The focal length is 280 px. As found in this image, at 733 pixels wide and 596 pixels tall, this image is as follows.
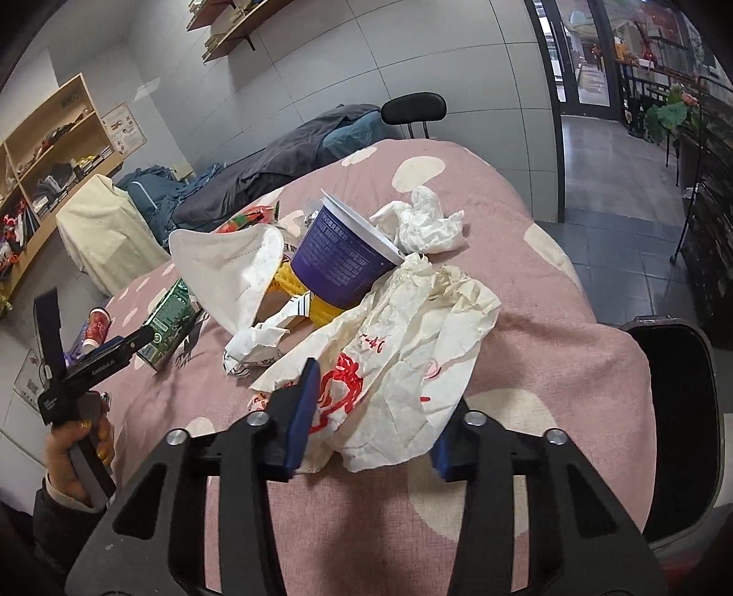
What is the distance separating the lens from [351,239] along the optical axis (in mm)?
176

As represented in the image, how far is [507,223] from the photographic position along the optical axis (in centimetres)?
20.2

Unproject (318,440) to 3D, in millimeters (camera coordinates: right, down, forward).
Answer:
(-20, 59, 105)

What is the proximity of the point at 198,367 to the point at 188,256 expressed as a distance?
4.27 inches

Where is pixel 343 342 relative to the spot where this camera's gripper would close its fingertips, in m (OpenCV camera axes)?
(-0.013, -0.014, 0.007)

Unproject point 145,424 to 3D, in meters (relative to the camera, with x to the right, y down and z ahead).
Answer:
(-0.240, 0.138, 0.211)

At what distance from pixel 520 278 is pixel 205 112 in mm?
2481

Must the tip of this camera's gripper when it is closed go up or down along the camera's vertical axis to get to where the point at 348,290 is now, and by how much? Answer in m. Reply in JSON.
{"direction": "up", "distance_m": 0.041}

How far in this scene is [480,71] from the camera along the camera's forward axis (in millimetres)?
795

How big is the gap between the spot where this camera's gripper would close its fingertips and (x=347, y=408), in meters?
0.029

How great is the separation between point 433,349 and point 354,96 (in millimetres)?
1467

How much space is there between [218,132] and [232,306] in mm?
2274

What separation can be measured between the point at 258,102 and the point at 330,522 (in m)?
1.985

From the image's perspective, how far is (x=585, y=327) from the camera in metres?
0.116

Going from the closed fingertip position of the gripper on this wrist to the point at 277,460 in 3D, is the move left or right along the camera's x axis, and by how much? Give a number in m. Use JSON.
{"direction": "left", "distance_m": 0.026}

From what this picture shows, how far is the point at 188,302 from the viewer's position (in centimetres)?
28.9

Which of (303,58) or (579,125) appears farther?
(579,125)

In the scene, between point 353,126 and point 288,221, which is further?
point 353,126

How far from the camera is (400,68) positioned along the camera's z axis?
3.076 ft

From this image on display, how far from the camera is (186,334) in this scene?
285 mm

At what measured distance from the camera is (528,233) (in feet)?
0.622

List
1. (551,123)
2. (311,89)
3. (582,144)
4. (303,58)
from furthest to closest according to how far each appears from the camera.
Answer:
(582,144) > (311,89) > (303,58) > (551,123)

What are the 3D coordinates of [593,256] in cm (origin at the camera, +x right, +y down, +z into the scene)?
(98.6, -18.0, 93.0)

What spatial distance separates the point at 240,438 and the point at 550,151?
4.432 feet

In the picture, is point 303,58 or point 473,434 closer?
point 473,434

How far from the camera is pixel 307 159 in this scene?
0.812 metres

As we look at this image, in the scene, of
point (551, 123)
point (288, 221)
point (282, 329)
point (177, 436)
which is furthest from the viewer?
point (551, 123)
